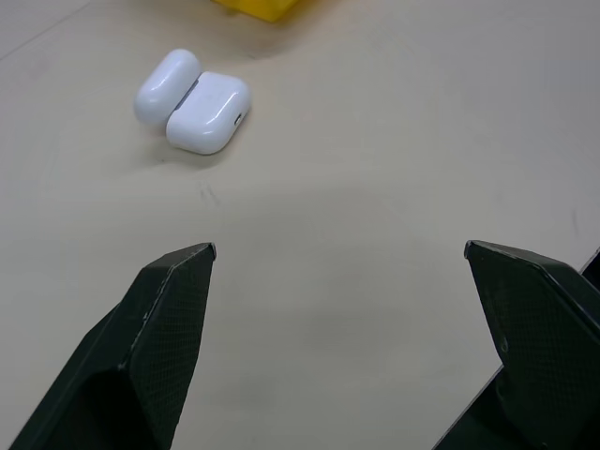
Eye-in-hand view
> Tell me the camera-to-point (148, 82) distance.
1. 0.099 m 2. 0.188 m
2
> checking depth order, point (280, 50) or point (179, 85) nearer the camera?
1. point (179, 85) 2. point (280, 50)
1
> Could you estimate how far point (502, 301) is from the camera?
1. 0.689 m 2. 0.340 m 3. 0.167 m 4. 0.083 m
4
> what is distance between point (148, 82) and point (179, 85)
0.015 m.
